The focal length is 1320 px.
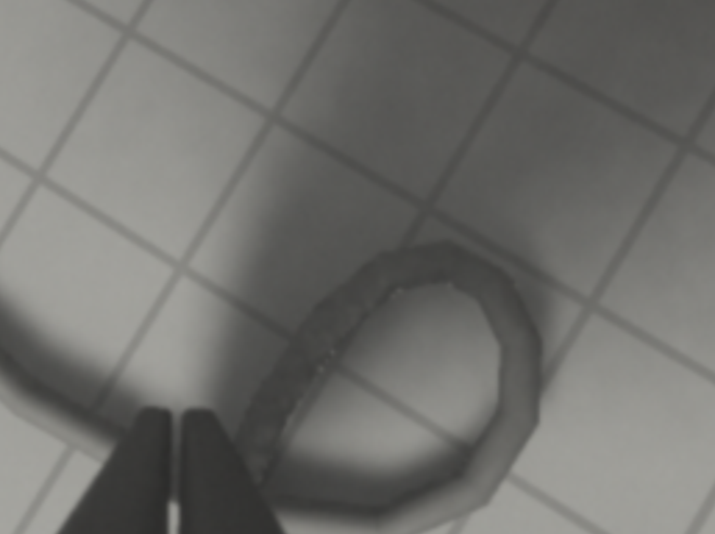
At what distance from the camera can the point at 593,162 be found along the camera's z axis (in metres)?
0.133

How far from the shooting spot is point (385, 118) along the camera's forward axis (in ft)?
0.441

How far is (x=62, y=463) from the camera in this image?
0.135 m

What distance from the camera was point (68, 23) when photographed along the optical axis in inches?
5.40

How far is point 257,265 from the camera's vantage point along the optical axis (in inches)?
5.30

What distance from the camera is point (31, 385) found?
0.434ft
